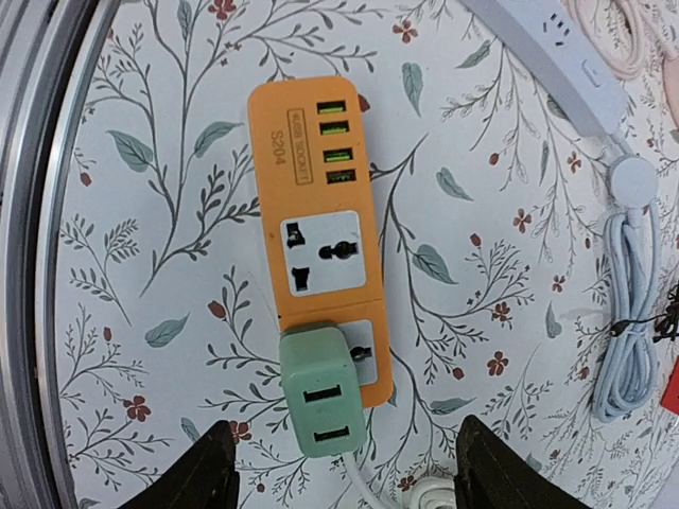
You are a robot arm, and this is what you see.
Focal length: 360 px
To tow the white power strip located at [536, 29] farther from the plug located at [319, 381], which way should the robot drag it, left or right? right
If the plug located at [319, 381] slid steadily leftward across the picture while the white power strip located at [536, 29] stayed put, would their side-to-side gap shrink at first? no
